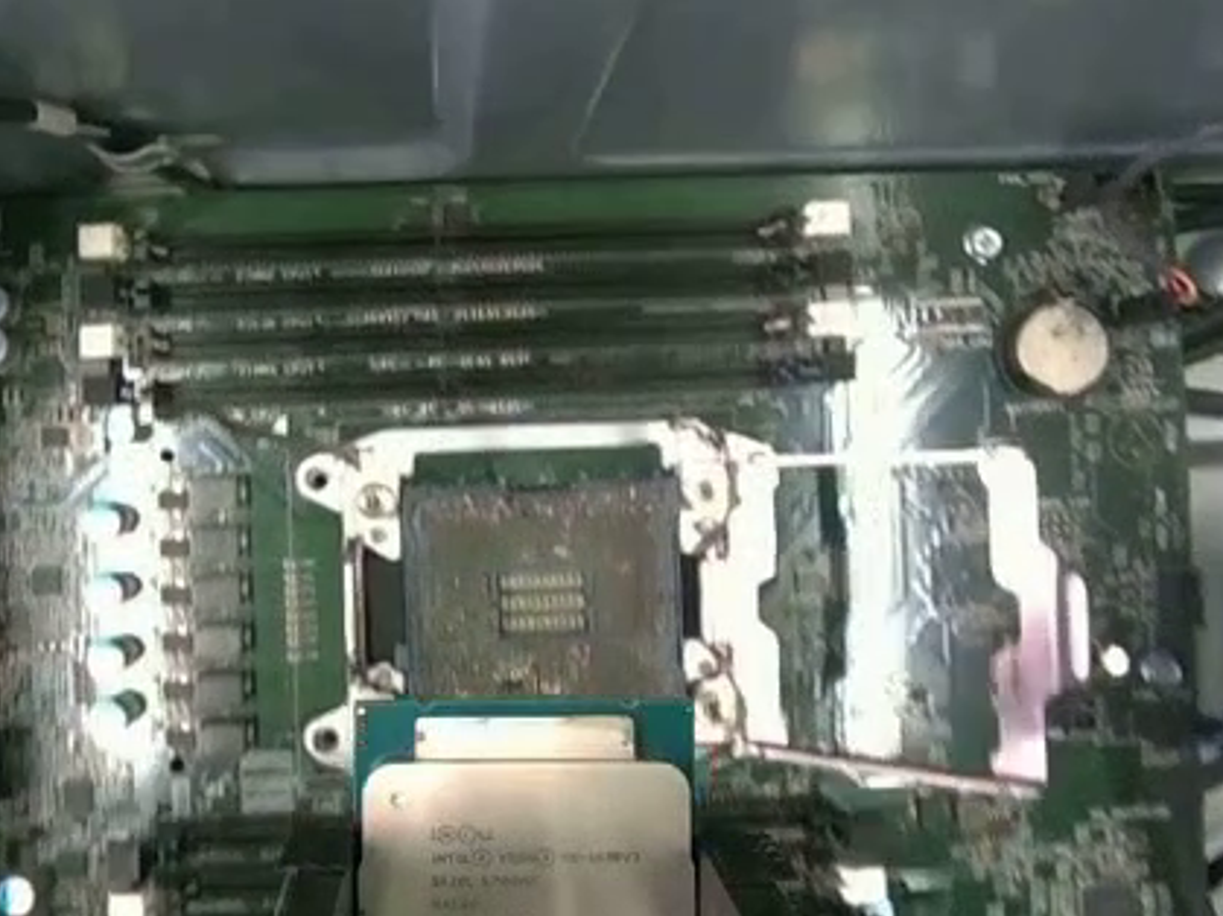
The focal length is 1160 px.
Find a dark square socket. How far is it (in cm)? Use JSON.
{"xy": [544, 579], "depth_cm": 24.6}
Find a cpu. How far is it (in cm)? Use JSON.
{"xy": [529, 899], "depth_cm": 15.0}
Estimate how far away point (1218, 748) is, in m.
0.228
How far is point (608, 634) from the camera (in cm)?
24.5
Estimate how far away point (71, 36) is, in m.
0.169
